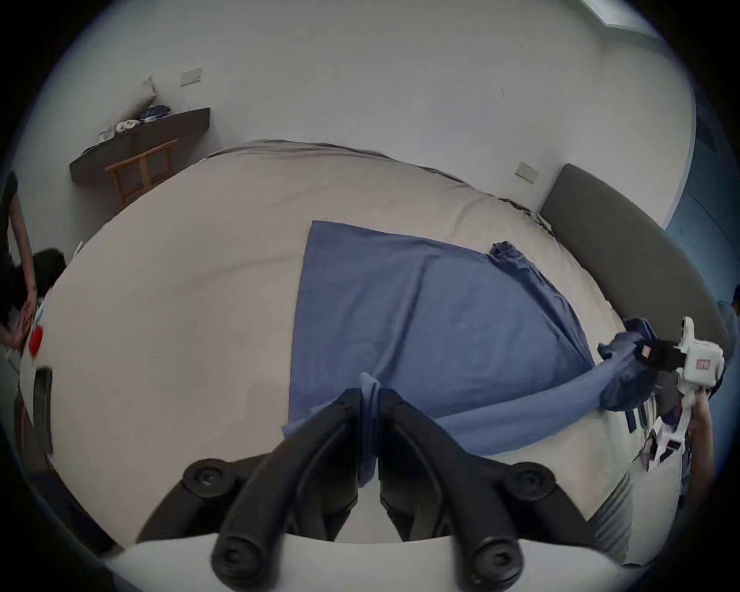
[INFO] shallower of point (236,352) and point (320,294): point (236,352)
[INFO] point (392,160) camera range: 105 cm
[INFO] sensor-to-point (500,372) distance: 27 cm
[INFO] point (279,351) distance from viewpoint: 23 cm
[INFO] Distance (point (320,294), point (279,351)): 10 cm
